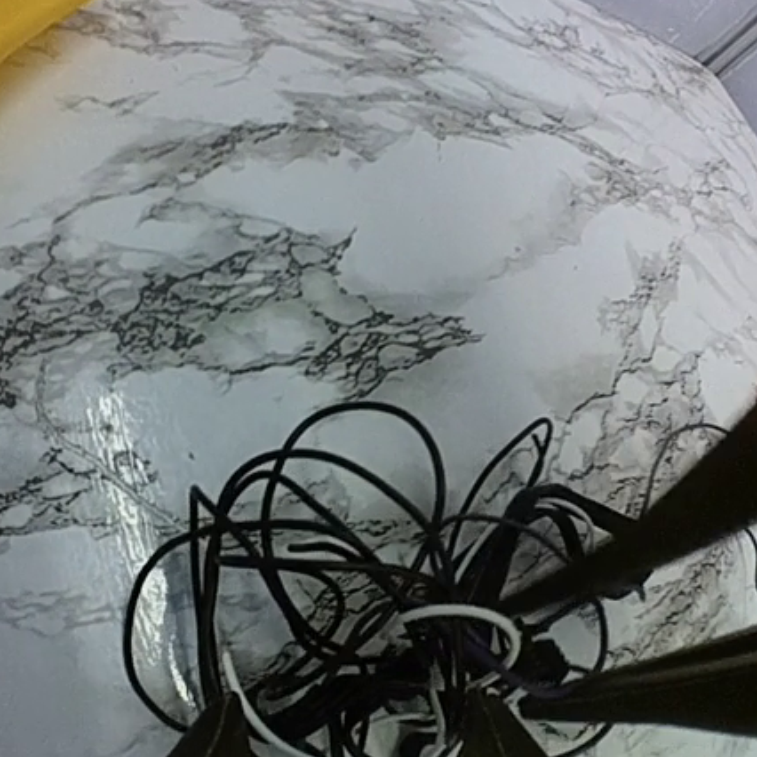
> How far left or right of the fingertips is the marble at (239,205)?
3.8 cm to the left, approximately.
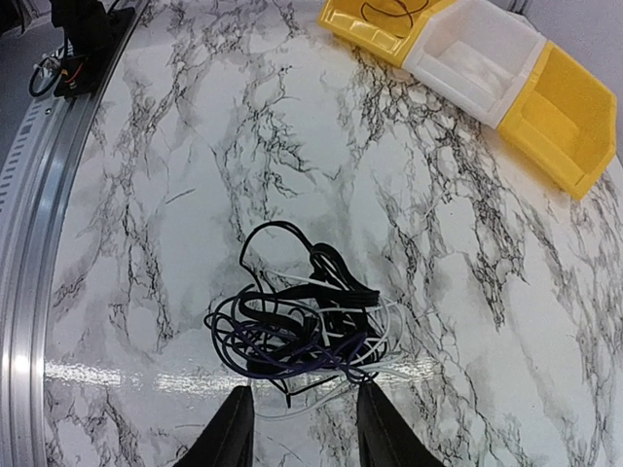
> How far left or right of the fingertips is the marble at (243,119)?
5.8 cm to the left, approximately.
